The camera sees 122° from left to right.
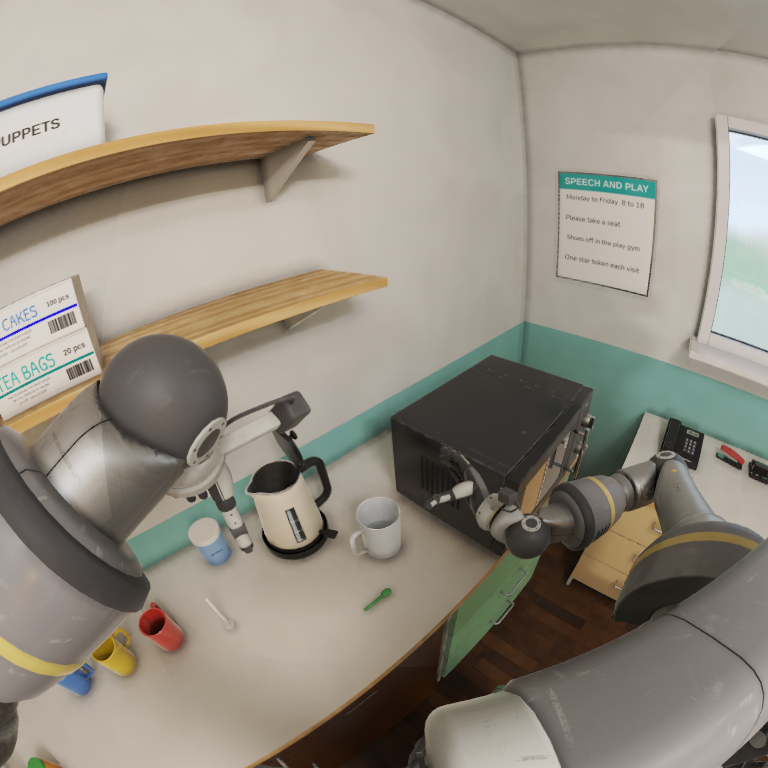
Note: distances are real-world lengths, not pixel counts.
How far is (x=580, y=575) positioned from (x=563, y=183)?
5.940ft

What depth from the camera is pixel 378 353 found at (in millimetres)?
1134

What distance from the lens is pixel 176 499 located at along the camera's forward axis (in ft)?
2.577

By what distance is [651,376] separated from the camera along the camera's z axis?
1.368 m

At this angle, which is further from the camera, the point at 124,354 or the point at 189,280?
the point at 189,280

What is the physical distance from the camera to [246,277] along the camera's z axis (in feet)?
2.496

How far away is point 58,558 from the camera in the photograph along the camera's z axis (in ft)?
0.251

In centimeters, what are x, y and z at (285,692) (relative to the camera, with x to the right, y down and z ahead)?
(-19.3, 60.4, 50.7)

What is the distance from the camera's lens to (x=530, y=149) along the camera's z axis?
4.466ft

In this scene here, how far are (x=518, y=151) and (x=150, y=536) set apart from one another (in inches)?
78.93

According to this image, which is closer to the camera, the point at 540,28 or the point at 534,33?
the point at 540,28

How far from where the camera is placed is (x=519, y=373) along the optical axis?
1.001m

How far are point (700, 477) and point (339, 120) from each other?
1.744 m

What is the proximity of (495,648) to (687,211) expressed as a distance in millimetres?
2017

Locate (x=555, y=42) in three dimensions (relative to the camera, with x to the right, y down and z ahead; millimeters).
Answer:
(742, -1478, 930)

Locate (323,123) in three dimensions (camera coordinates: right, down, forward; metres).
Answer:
(-0.105, -0.450, 0.506)

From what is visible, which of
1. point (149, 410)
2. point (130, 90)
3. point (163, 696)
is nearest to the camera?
point (149, 410)

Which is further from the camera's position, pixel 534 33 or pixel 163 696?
pixel 534 33

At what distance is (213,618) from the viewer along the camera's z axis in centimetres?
65.0

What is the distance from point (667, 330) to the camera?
1.237 metres

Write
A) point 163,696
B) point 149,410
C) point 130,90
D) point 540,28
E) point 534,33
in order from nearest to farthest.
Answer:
point 149,410 → point 130,90 → point 163,696 → point 540,28 → point 534,33

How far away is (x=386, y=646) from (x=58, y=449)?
2.371 ft

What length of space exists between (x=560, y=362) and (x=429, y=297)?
0.940 meters
